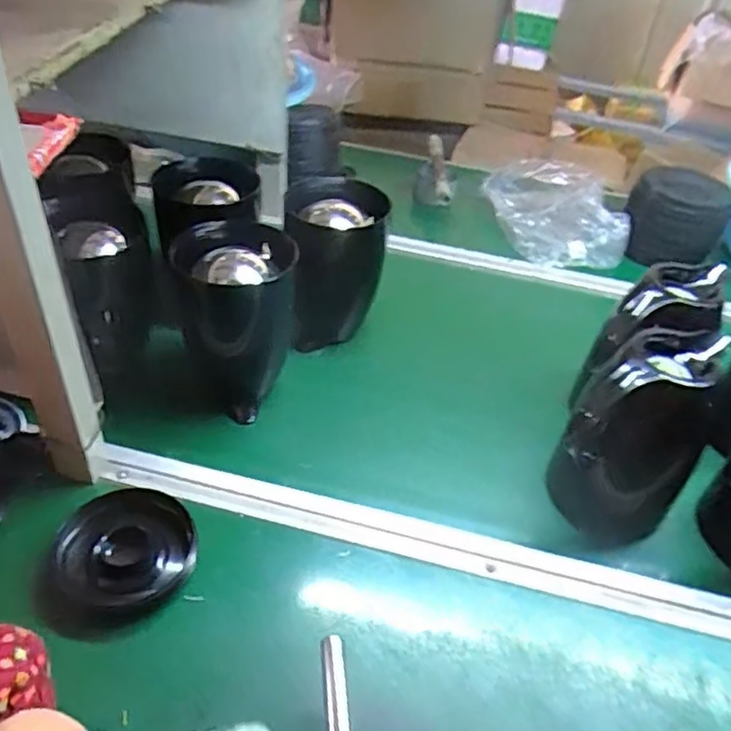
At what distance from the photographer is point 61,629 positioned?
541 mm

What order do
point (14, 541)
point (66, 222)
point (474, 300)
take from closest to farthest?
point (14, 541), point (66, 222), point (474, 300)

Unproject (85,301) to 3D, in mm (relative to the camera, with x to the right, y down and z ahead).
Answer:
(-287, -65, 670)

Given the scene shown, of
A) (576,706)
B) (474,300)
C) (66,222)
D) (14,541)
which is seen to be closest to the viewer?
(576,706)

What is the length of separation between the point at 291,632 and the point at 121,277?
403 mm

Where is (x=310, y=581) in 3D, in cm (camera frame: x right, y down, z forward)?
(-5.1, 19.8, 59.6)

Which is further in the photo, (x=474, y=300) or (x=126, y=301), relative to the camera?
(x=474, y=300)

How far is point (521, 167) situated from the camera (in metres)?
1.209

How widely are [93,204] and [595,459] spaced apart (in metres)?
0.592

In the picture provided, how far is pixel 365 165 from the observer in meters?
1.158

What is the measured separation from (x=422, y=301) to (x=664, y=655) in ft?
1.711

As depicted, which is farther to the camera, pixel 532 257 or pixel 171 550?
pixel 532 257

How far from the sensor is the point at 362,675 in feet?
1.773

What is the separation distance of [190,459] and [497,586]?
0.340 m

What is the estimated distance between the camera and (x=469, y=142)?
1816 millimetres

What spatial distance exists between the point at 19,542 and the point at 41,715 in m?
0.323

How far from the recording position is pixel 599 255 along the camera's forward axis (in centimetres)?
105.5

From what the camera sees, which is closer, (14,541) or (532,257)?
(14,541)

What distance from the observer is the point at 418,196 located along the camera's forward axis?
49.11 inches

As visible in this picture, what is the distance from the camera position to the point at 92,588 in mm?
572

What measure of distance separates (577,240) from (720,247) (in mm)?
262

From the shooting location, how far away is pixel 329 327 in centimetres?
85.2

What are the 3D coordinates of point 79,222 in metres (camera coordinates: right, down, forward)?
(-0.303, -0.152, 0.692)
